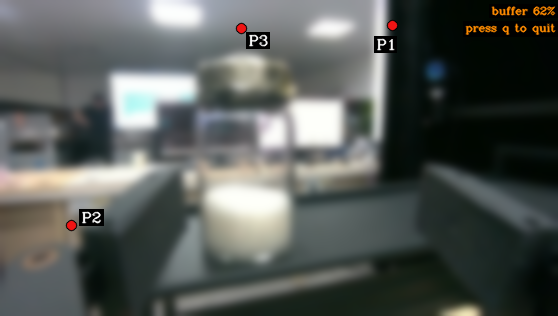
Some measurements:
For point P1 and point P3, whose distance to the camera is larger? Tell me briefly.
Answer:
Point P3, I'd say.
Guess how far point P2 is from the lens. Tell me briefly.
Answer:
Depth: 1.25 m.
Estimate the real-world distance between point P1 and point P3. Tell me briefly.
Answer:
Straight line: 2.63 m.
